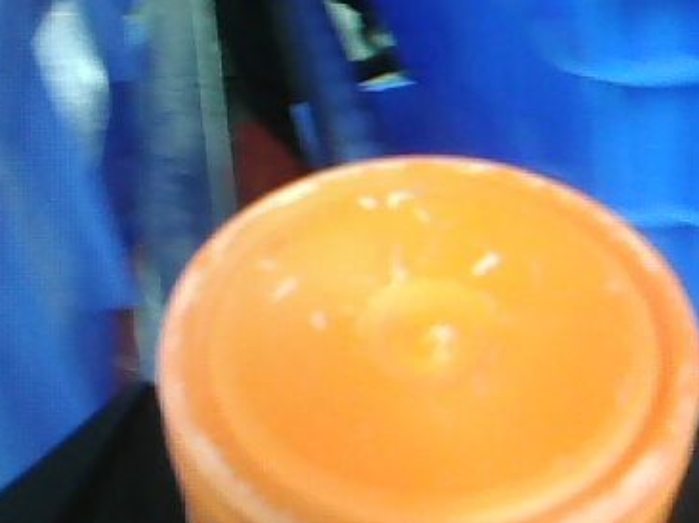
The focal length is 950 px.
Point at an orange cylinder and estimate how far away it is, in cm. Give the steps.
Location: (432, 367)
Edges: (165, 414), (698, 414)
Span in the image = 698 - 165 = 533 px
True span ≈ 4.5 cm
Distance = focal length × true span / span in the image = 950 × 4.5 / 533 = 8.0 cm
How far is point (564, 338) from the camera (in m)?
0.082
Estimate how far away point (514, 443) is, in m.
0.075
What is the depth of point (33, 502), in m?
0.078
